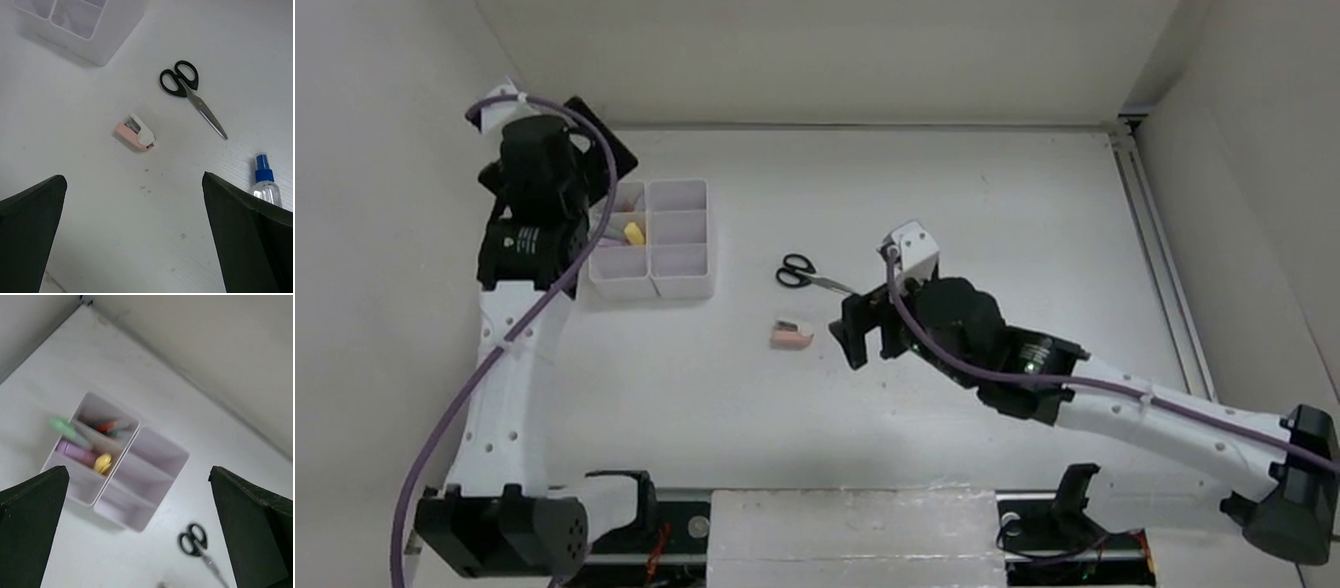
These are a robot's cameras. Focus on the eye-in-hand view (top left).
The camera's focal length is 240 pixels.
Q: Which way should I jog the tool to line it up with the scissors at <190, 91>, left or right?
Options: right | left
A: right
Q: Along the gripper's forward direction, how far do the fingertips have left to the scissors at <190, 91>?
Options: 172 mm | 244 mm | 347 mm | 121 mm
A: 244 mm
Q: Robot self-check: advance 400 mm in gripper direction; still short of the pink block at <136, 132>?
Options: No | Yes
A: No
